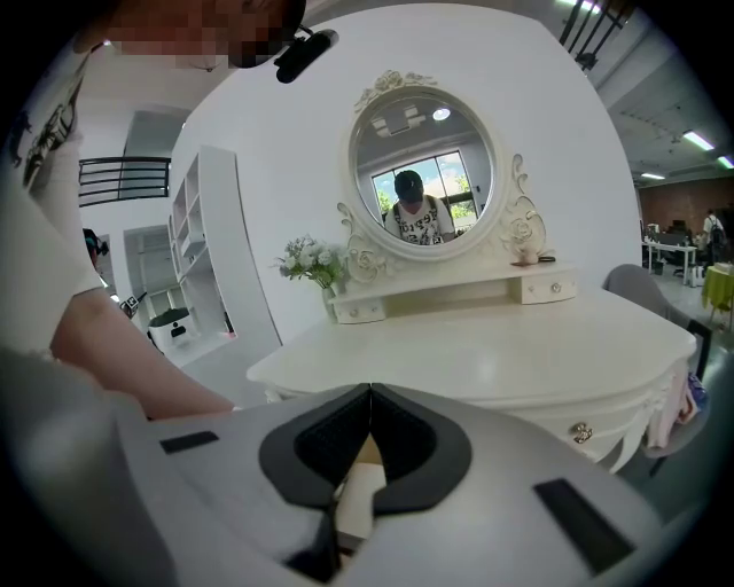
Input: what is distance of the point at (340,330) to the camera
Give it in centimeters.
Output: About 51.8 cm.
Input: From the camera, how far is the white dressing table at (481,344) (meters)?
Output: About 0.274 m.
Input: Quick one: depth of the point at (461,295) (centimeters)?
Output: About 49.8 cm.
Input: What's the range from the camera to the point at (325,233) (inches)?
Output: About 25.1 in.
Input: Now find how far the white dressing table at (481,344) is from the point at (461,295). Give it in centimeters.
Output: About 25.5 cm.
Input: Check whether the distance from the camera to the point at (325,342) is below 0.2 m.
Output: No.
